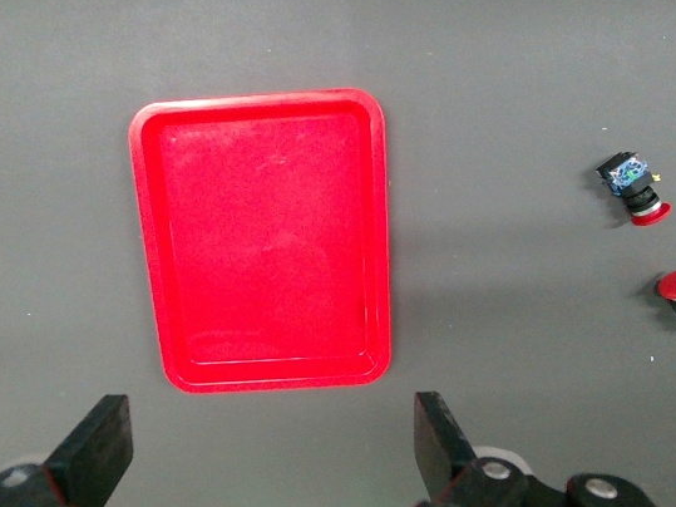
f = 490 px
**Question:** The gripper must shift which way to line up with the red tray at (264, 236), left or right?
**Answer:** Compared with the jaws, the red tray at (264, 236) is off to the left.

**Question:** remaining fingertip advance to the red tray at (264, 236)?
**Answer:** The remaining forward travel before the fingers are even with the red tray at (264, 236) is 40 centimeters.

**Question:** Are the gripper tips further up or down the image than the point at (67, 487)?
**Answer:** In the image, the gripper tips appear further up.

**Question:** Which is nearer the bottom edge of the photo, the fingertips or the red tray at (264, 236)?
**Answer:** The fingertips are closer to the bottom edge than the red tray at (264, 236).

